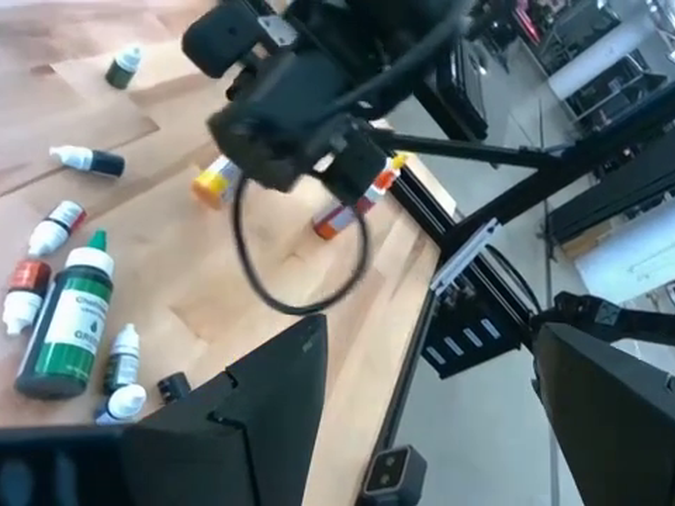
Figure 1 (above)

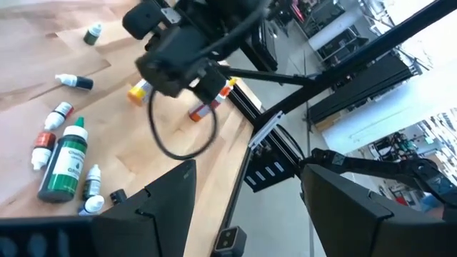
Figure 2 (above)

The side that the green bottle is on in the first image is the left.
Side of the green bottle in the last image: left.
